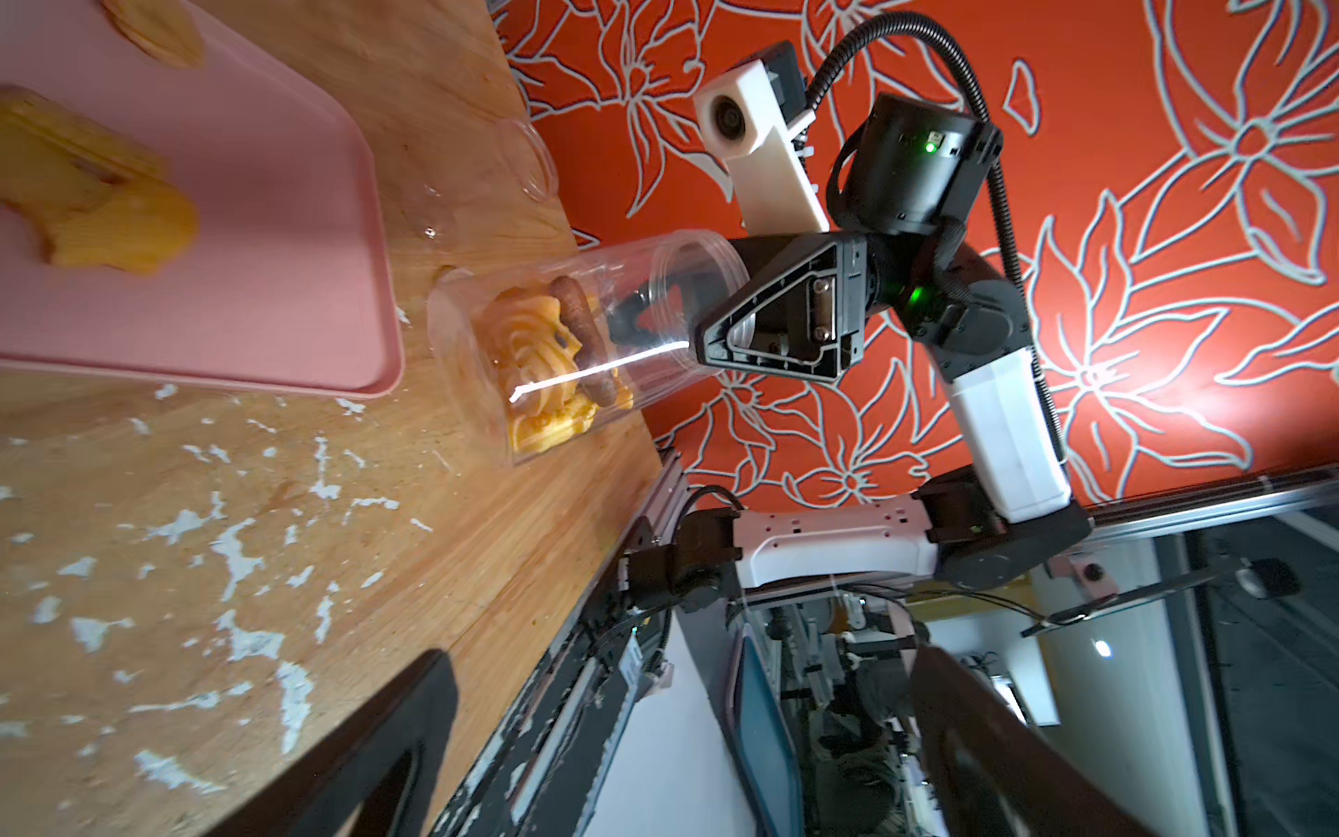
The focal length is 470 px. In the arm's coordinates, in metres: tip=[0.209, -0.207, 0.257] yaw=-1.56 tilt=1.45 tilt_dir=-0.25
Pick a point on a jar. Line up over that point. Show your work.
Jar: pixel (579, 340)
Going straight down, the gripper lands at: (78, 790)
Offset right in the picture ≈ -0.016 m (measured parallel to the ground, though from here the point appears right of the landing spot)
Offset up in the picture ≈ 0.107 m
Picture right, in the arm's axes = (cos(yaw), sin(yaw)) = (cos(-1.56), sin(-1.56)) = (0.011, -1.000)
Picture up, in the arm's axes = (-sin(yaw), cos(yaw)) = (1.000, 0.011)
Move = offset right * picture right + offset up * picture up = -0.016 * (0.011, -1.000) + 0.107 * (1.000, 0.011) = (0.107, 0.017) m
New position = tip + move = (0.209, -0.207) + (0.107, 0.017) = (0.316, -0.190) m
Length of the move = sqrt(0.107^2 + 0.017^2) = 0.108 m
Lined up already (within 0.02 m)? 0.108 >= 0.02, so no
